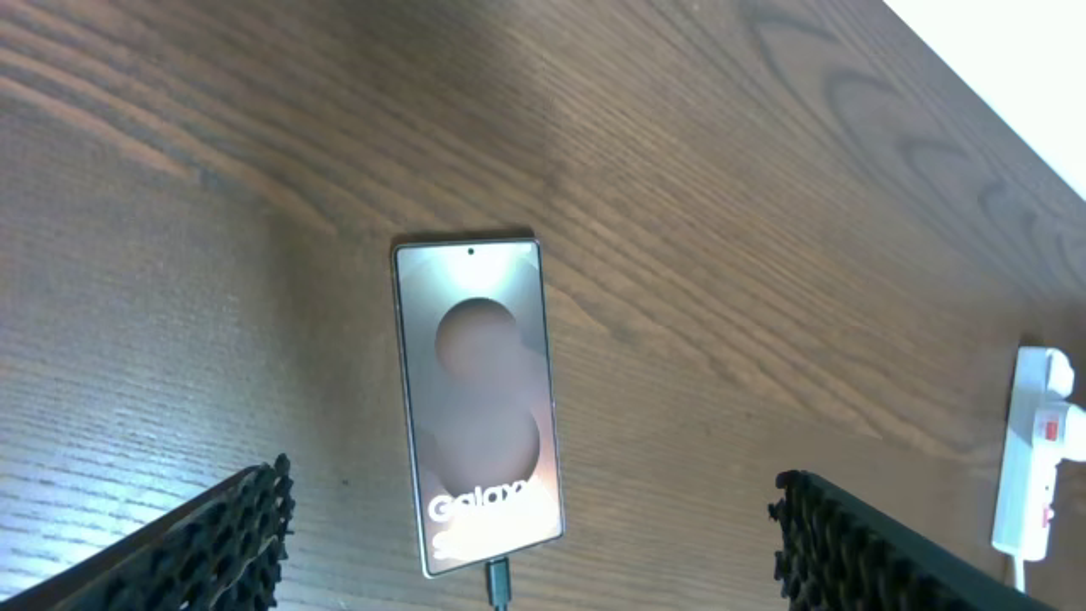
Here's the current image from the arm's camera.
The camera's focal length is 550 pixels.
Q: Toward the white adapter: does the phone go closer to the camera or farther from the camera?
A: farther
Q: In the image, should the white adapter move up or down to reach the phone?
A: up
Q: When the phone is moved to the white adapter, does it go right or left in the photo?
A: right
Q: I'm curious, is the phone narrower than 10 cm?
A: Yes.
